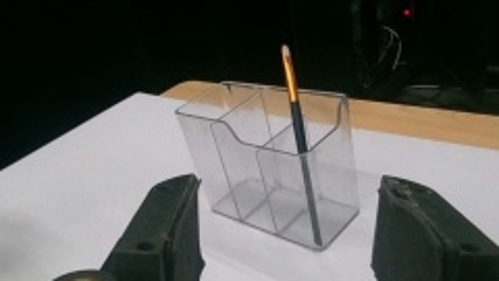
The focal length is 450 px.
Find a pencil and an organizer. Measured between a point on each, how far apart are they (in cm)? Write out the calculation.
Pencil: at (298, 123), depth ≈ 33.3 cm
Organizer: at (281, 190), depth ≈ 32.4 cm
Offset across the image ≈ 5.1 cm
Depth offset = 33.3 - 32.4 = 0.9 cm
Straight-line distance = √(offset across the image² + depth offset²) = √(5.1² + 0.9²) = 5.2 cm
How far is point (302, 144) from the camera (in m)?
0.336
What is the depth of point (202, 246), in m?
0.381
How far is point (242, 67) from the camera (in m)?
1.693
